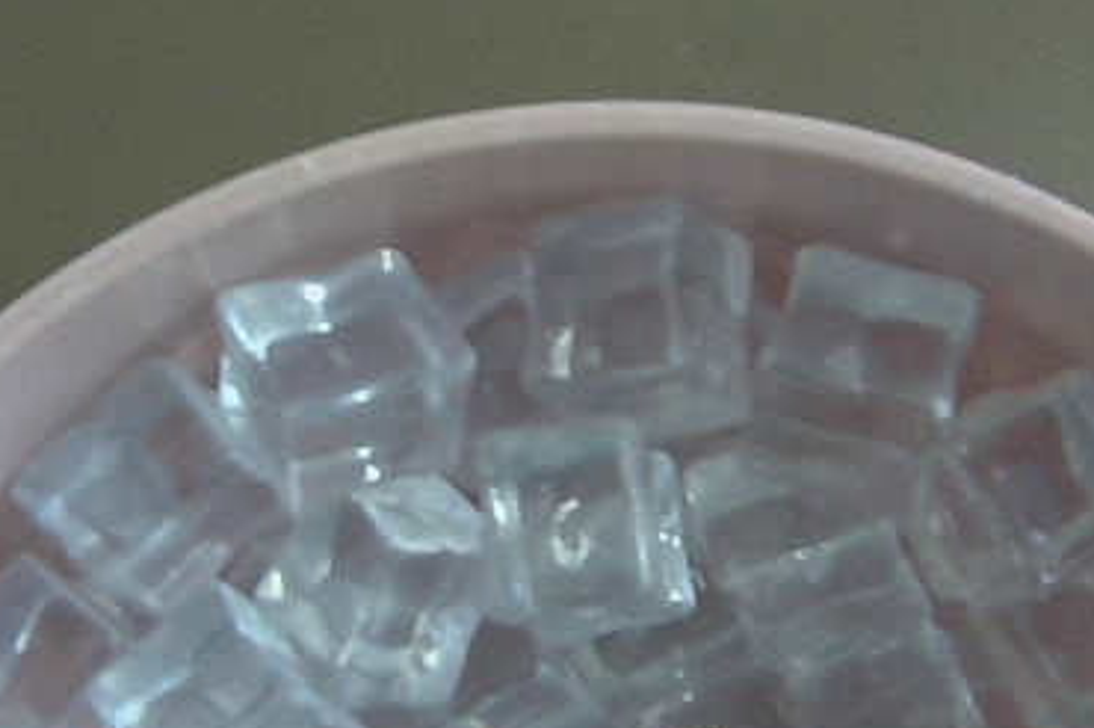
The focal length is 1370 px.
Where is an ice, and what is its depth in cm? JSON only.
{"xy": [347, 368], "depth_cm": 16.3}
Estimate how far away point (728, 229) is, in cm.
16.3
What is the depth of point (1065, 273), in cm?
14.8
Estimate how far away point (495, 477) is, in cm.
17.2
